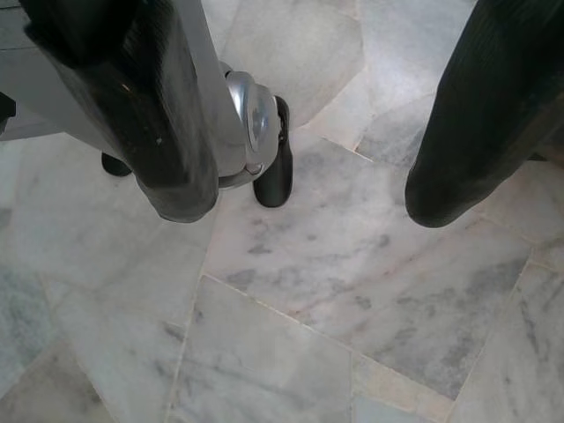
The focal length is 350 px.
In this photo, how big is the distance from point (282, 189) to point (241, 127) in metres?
0.30

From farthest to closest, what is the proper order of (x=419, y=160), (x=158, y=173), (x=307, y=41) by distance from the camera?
(x=307, y=41) → (x=419, y=160) → (x=158, y=173)

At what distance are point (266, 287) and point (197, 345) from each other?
0.17 meters

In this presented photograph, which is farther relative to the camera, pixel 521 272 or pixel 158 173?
pixel 521 272

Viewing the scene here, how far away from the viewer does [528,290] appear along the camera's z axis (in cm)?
61.8

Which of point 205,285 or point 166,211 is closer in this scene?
point 166,211

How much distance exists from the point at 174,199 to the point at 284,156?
1.694 feet

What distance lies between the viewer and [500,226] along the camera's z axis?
2.019ft

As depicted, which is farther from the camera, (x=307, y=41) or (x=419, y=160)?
(x=307, y=41)

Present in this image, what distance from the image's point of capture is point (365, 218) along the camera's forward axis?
61.8 cm

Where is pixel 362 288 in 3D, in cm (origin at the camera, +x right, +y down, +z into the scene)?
(13.9, 13.2, 62.3)

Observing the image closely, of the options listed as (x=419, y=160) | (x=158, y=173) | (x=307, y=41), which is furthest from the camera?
(x=307, y=41)

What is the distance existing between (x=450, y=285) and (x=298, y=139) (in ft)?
1.24

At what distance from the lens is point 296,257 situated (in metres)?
0.62

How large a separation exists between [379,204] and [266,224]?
0.667 ft

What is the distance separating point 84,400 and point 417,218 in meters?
0.77

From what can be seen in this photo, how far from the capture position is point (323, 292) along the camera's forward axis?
62.5 centimetres

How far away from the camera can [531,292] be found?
618 mm

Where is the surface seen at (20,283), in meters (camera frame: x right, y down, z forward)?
(-0.495, 0.128, 0.647)

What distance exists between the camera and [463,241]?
61.6 cm

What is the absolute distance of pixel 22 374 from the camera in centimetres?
65.0

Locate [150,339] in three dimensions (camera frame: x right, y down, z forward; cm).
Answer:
(-24.8, 23.0, 63.9)

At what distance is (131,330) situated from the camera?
64.0cm
